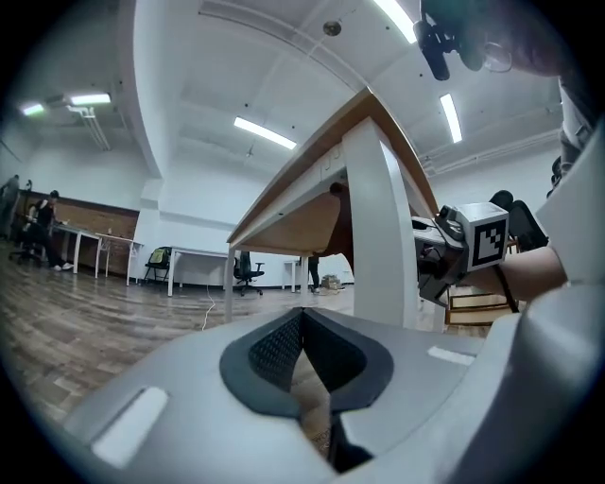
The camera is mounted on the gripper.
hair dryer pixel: Not found
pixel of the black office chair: (249,273)
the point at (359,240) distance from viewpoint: 0.14 meters
